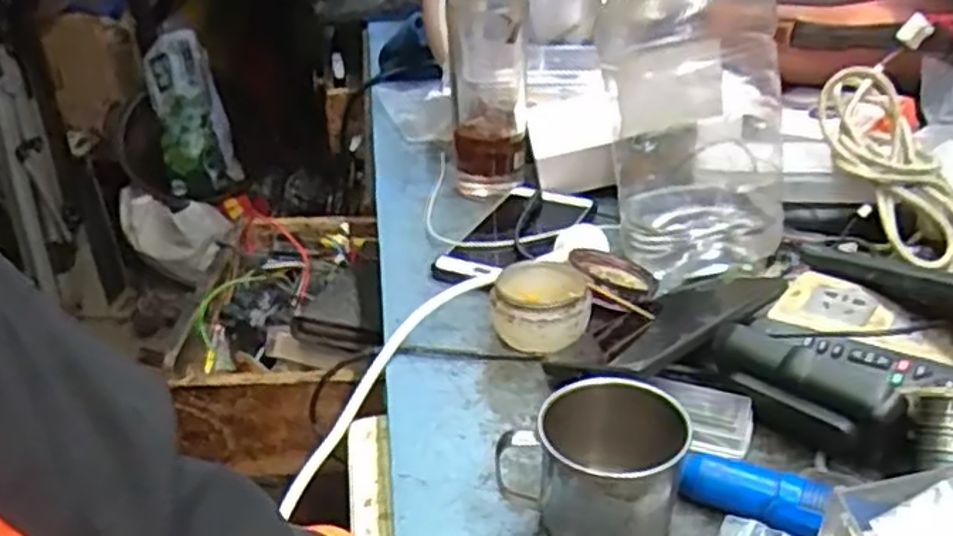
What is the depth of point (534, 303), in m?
0.533
